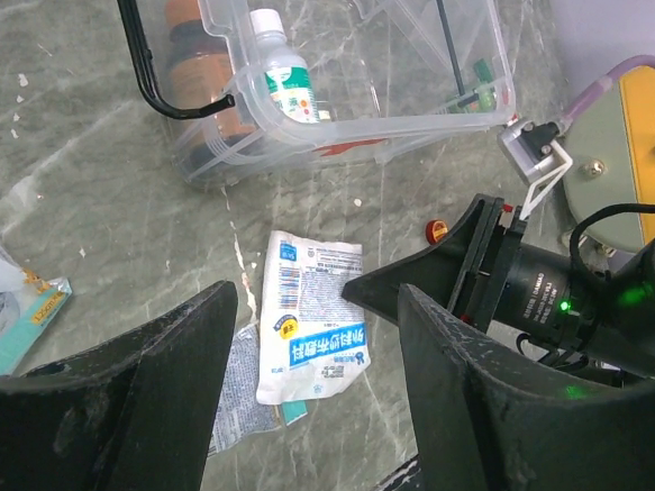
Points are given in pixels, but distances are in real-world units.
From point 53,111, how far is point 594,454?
0.933 ft

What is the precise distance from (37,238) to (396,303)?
0.712 ft

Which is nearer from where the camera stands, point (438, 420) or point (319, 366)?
point (438, 420)

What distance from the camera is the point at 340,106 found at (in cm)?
37.1

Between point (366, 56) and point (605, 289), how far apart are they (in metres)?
0.28

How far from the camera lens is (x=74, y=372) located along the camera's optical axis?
0.08 metres

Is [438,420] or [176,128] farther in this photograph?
[176,128]

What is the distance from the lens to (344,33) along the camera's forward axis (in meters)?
0.39

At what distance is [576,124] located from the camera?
0.56 metres

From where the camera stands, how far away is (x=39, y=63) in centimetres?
24.2

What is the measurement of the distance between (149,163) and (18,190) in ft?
0.23

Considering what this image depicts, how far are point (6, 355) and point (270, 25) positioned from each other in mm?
245

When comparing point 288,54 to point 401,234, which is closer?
point 288,54

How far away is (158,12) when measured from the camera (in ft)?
0.94

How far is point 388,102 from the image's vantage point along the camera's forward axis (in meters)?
0.41

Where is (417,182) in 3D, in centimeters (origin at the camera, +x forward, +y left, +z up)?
(41.9, -8.6, 6.0)

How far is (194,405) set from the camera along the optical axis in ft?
0.39

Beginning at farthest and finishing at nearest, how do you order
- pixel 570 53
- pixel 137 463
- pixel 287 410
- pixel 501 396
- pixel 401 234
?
pixel 570 53 > pixel 401 234 > pixel 287 410 > pixel 137 463 > pixel 501 396

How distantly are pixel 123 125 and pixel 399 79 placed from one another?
26.4cm

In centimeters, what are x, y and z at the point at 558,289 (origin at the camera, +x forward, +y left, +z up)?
(26.4, -14.1, -2.7)

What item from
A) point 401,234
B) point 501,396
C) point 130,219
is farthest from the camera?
point 401,234

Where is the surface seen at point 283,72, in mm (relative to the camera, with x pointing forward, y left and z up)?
(285, 28, 113)

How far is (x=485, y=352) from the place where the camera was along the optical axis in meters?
0.09
